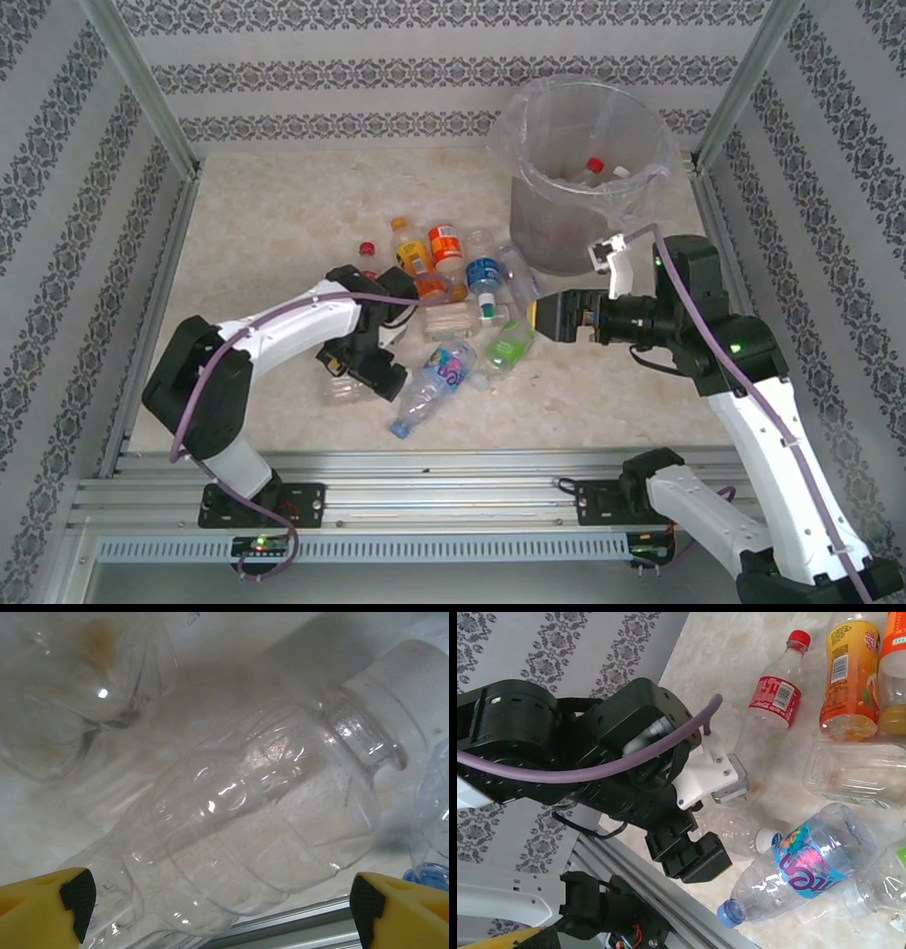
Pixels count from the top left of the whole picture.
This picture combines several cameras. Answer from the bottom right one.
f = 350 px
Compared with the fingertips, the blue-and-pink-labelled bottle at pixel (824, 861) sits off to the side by 8.8 cm to the right.
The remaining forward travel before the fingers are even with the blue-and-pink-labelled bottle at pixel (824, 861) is 20.7 cm.
